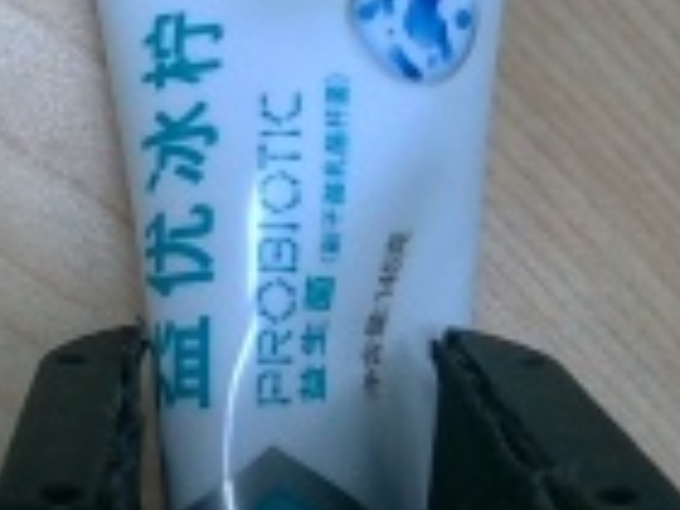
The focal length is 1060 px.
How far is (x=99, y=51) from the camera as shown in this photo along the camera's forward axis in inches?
4.69

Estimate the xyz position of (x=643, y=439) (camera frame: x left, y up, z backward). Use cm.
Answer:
(-3.6, -2.2, -13.1)

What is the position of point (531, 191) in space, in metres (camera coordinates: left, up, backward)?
(-0.022, 0.007, -0.130)

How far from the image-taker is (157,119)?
9.3 cm

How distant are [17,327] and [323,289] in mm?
40

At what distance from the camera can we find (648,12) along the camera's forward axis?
0.136 m

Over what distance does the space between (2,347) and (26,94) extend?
2.8 centimetres

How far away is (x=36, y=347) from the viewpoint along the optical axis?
0.375ft

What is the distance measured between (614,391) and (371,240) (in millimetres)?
50

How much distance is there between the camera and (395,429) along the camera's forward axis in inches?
3.77

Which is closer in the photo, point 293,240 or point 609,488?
point 609,488

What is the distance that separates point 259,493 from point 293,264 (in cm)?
2.0

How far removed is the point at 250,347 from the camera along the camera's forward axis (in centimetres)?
9.3

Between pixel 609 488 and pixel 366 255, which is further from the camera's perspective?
pixel 366 255

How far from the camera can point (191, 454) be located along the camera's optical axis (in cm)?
9.1

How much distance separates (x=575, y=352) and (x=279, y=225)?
5.2 centimetres

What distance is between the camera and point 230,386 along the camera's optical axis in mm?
92

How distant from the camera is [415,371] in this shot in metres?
0.097

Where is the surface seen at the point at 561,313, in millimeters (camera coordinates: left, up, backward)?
(-26, -7, -130)
